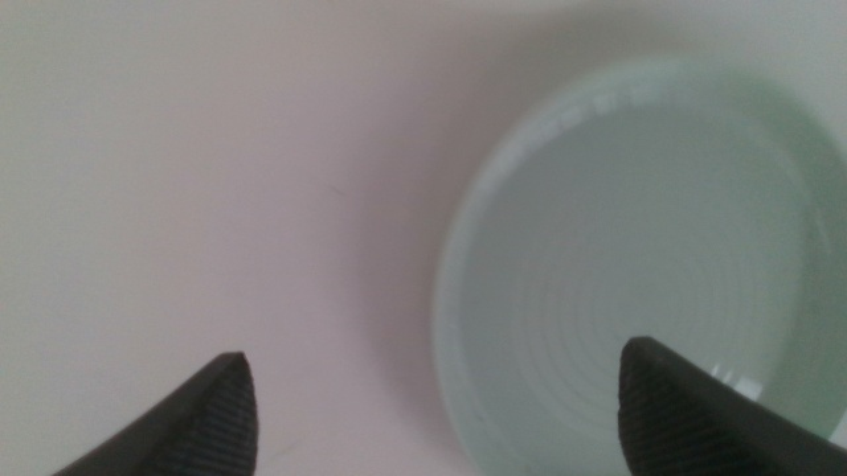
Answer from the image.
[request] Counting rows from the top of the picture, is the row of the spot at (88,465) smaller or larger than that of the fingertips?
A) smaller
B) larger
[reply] B
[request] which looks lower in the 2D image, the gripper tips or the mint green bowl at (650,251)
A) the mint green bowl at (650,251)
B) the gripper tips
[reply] B
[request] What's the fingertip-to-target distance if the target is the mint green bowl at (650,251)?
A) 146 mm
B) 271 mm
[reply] A
